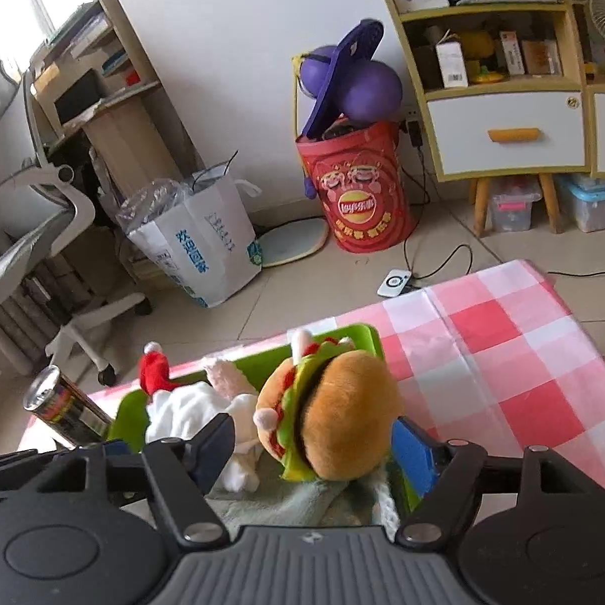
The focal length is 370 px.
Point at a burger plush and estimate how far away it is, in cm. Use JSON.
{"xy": [329, 407], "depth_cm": 17.0}
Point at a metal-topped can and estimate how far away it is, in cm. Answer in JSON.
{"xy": [52, 398], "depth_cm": 27.4}
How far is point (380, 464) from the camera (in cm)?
19.1
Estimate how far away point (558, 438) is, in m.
0.22
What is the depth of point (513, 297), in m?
0.33
